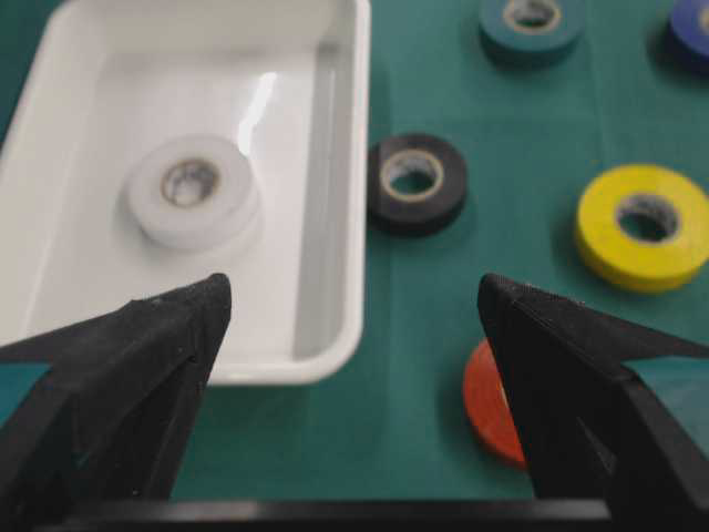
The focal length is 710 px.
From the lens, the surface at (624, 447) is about 9.7cm away.
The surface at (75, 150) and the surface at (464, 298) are 28.2cm apart.
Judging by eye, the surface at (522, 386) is 14.0cm from the camera.
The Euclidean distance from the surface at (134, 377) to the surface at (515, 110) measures 39.9cm.
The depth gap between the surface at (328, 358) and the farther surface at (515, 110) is 12.5cm.
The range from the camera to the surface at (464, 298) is 39.7cm.
